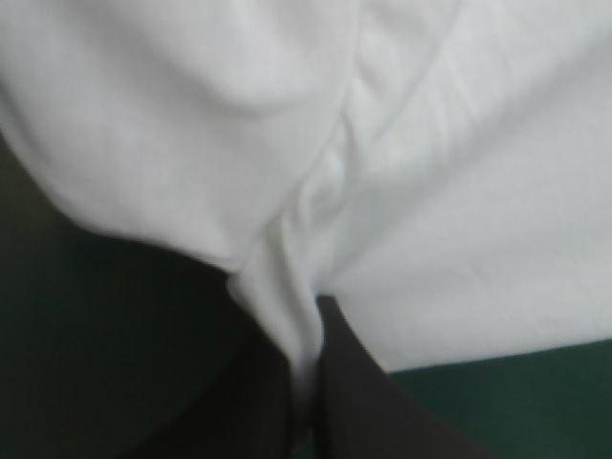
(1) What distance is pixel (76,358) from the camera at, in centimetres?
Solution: 10.9
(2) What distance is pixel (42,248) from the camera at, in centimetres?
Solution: 9.9
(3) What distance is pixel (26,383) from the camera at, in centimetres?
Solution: 11.0
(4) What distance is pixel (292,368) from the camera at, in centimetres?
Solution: 9.2
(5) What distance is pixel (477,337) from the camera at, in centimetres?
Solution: 12.2
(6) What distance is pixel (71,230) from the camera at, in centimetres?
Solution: 9.8
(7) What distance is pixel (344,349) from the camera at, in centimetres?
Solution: 8.9
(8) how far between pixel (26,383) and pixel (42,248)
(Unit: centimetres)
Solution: 3.6
